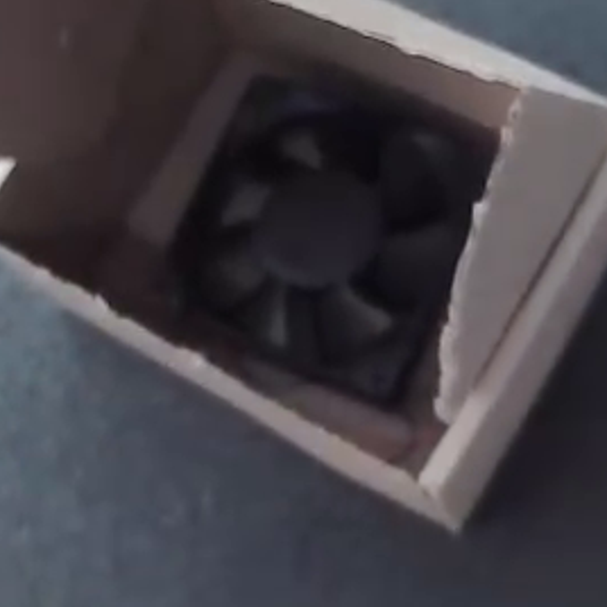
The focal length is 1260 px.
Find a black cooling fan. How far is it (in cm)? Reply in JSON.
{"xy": [322, 236], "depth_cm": 42.5}
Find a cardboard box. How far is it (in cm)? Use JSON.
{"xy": [112, 32], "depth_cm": 38.8}
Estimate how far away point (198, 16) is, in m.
0.432
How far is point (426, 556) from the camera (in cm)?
42.0
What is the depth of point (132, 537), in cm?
43.9
